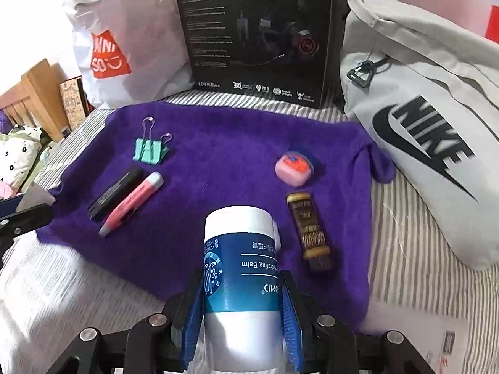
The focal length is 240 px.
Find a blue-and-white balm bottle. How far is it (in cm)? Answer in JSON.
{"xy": [244, 336], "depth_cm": 8.6}
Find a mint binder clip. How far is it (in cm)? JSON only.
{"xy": [151, 150], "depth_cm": 25.6}
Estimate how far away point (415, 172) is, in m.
0.194
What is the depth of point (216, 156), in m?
0.257
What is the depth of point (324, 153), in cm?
23.7
